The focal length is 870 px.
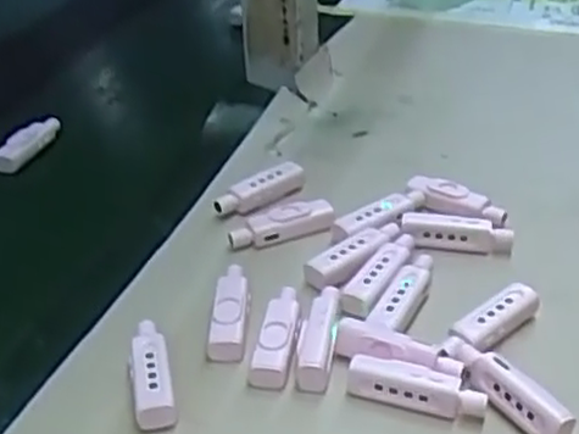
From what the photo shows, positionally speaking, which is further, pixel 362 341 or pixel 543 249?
pixel 543 249

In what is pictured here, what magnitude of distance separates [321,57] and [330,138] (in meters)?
0.074

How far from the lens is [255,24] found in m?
0.566

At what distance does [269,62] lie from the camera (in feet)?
1.922

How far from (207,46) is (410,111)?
2.814 ft

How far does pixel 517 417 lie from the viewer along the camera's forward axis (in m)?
0.340

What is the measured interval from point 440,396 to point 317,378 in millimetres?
51

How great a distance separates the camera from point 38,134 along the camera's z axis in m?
0.569

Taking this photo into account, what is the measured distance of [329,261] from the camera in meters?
0.420

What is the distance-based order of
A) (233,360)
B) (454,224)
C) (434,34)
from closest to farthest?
(233,360)
(454,224)
(434,34)

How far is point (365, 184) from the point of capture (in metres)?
0.550

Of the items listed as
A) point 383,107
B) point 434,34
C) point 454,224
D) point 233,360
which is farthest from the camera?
point 434,34

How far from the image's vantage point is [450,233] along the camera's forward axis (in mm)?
437

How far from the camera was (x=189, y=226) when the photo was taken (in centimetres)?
47.5

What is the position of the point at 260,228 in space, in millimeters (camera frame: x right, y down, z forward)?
(-15, 6, 451)

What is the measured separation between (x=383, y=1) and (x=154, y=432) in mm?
511

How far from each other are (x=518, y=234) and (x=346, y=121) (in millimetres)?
172

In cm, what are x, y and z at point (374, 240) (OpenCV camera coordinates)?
(4.2, 1.2, 43.1)

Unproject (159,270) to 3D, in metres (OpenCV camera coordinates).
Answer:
(-0.066, 0.027, 0.444)

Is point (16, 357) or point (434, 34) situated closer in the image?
point (16, 357)

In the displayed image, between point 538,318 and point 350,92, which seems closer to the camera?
point 538,318

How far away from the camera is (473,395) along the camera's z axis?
1.129 feet

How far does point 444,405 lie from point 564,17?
1.583ft
